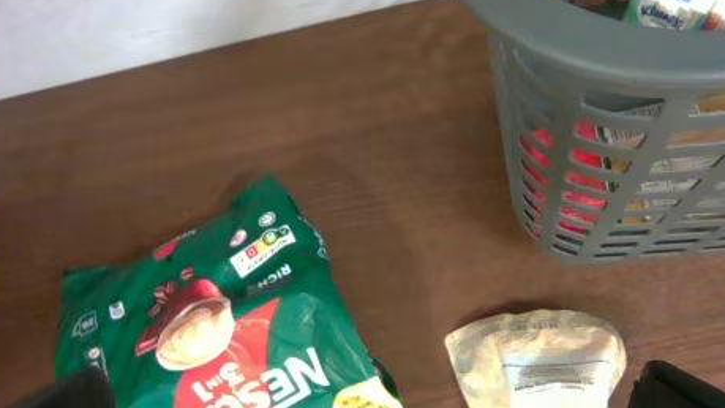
If the photo were rotated 180 degrees, which side of the beige packet located at 539,359 would the green packet located at 259,407 be on, right or left?

right

Put a dot at the midpoint of the beige packet located at 539,359 and the green packet located at 259,407: is the green packet located at 259,407 to the dot's left or right?

left

